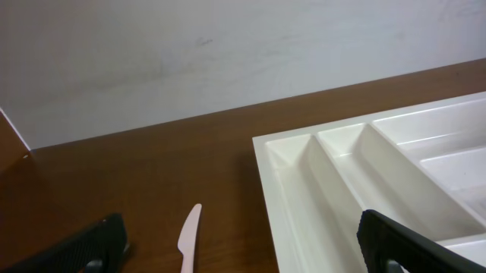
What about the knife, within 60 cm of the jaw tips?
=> Yes
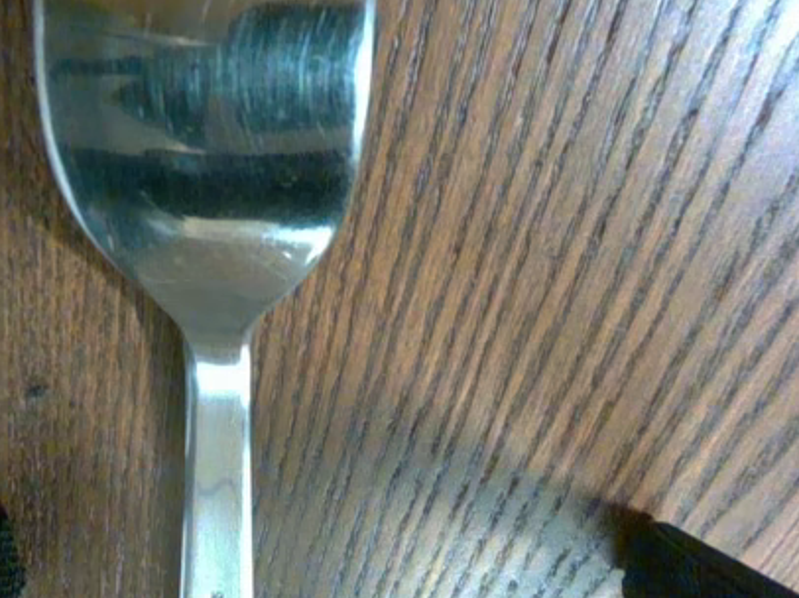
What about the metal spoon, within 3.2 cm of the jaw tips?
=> No
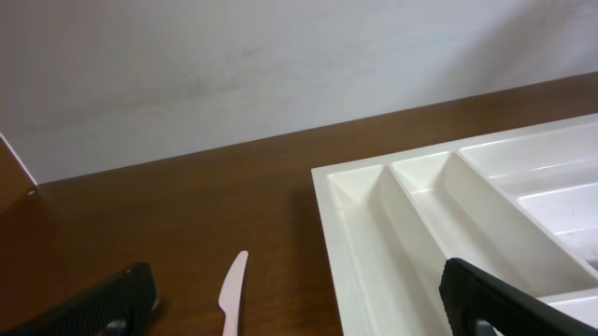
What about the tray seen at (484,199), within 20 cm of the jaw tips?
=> No
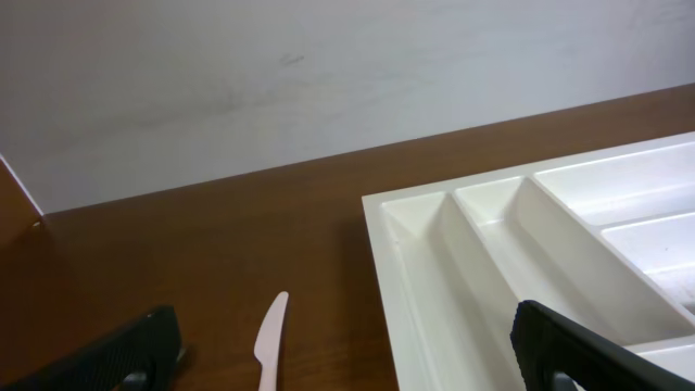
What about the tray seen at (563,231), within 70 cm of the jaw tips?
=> Yes
